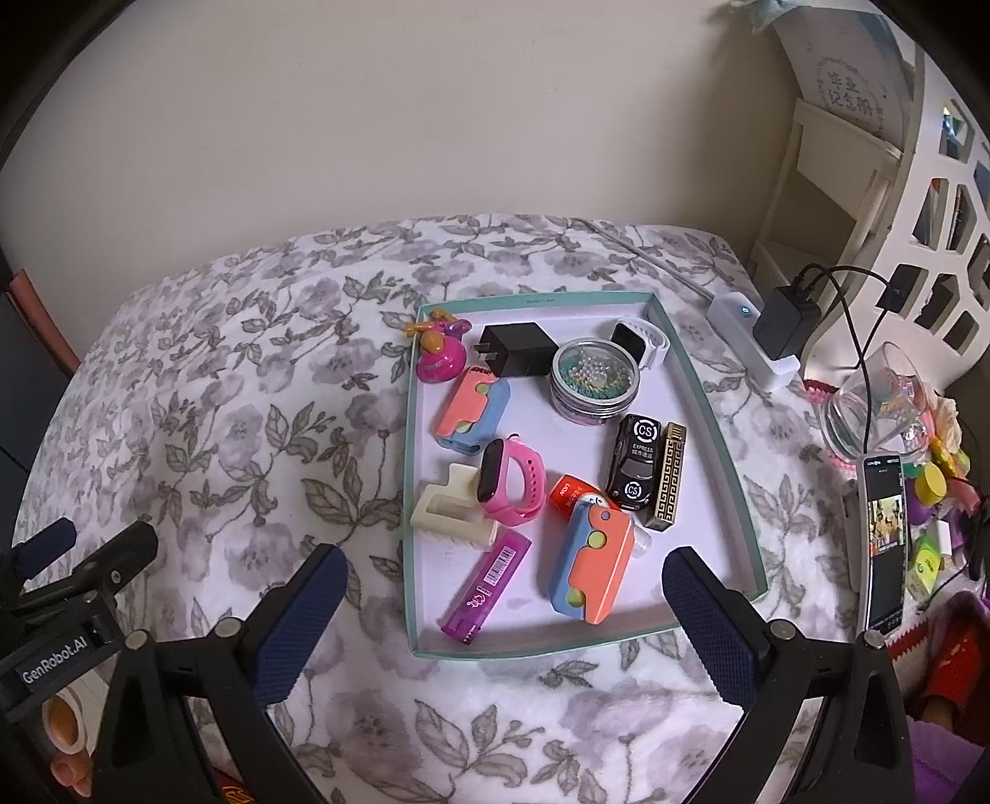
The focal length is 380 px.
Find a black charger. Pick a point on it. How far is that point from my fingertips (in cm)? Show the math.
Where the fingertips would meet: at (505, 540), depth ≈ 12.9 cm
Black charger: at (517, 350), depth ≈ 27.9 cm
Forward = object depth − fingertip depth = 27.9 − 12.9 = 15.0 cm
Right of the fingertips ≈ 1.1 cm
Down from the fingertips ≈ -10.0 cm
Distance = √(forward² + right² + down²) = √(15.0² + 1.1² + (-10.0)²) = 18.1 cm
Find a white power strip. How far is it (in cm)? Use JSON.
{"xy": [752, 347], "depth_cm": 30.9}
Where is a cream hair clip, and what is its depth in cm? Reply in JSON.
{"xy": [449, 511], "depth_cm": 23.5}
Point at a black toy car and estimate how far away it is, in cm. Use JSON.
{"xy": [638, 470], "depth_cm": 24.7}
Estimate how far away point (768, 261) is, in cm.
43.9
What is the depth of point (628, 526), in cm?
21.0
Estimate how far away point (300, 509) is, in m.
0.268
